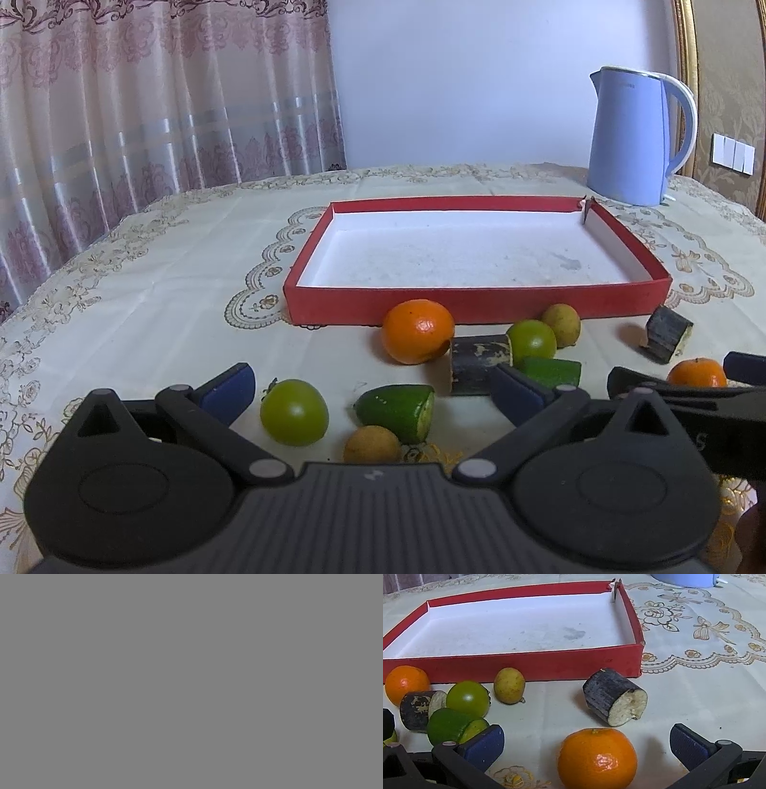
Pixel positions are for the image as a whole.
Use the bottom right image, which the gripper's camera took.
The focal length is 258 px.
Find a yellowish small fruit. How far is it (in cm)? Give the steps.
Position in the image: (509, 684)
Edges: (506, 705), (511, 667)
Span in the image = √((511 − 506)² + (705 − 667)²) = 38 px
True span ≈ 3.1 cm
Distance from the camera = focal length × true span / span in the image = 258 × 3.1 / 38 = 21.0 cm
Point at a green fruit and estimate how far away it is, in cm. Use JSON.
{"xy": [467, 698], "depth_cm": 18.0}
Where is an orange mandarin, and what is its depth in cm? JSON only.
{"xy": [597, 762], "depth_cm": 12.2}
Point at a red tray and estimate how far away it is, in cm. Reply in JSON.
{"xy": [506, 664], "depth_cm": 21.9}
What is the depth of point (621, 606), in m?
0.336
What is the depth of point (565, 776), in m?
0.131
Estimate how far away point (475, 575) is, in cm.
62.5
